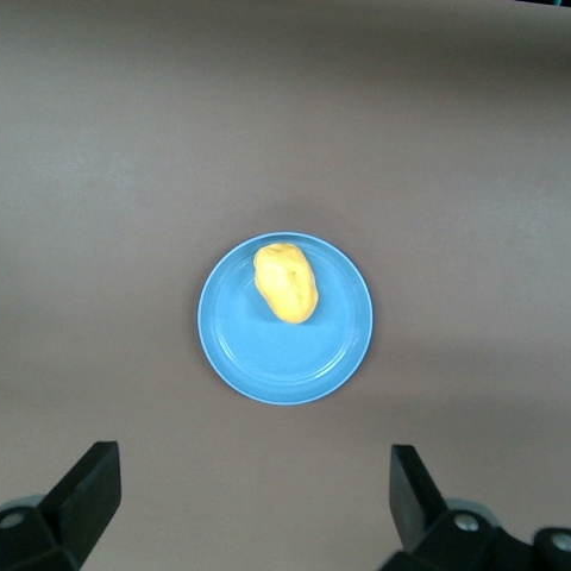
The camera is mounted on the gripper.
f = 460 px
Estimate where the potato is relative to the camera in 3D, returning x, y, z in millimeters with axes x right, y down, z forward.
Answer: [-5, -8, 487]
